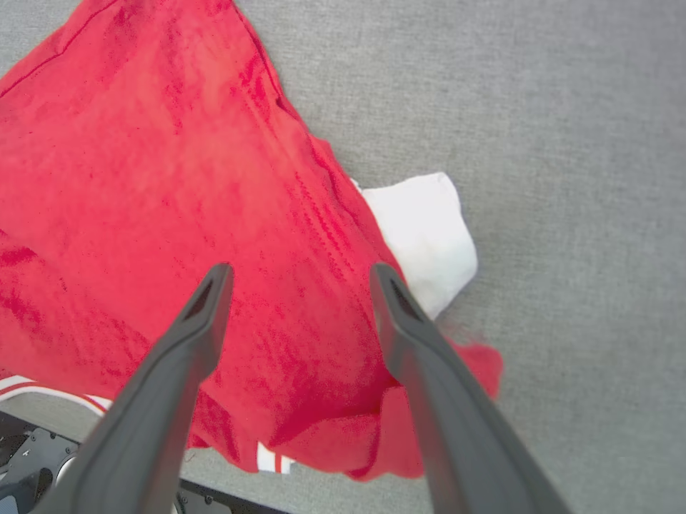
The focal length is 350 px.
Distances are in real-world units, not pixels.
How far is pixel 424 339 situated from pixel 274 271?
89 millimetres

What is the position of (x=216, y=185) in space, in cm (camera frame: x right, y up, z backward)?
(-6.2, 3.5, -16.3)

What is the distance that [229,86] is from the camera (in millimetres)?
172

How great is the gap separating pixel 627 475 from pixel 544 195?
132 mm

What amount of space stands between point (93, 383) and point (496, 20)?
28.4 centimetres

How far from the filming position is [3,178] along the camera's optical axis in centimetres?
16.0

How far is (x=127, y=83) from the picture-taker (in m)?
0.176

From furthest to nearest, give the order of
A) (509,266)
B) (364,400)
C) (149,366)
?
(509,266) → (364,400) → (149,366)

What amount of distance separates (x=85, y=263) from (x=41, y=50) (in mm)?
144

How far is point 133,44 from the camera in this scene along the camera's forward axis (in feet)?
0.585

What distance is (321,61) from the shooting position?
178 mm

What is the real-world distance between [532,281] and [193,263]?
0.517 feet

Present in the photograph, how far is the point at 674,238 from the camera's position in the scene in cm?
16.8

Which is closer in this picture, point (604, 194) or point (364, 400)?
point (364, 400)

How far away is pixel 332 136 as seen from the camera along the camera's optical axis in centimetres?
17.4

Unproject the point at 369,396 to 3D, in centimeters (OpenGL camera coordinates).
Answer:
(1.0, -5.7, -14.5)

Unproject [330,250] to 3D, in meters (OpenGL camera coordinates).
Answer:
(-0.006, 0.003, -0.151)

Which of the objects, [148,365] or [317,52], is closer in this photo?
[148,365]

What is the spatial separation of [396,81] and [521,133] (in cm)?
6.4

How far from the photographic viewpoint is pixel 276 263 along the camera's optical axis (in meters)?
0.154

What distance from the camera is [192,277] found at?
0.159 meters

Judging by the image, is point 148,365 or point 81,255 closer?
point 148,365

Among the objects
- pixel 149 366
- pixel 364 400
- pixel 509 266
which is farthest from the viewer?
pixel 509 266
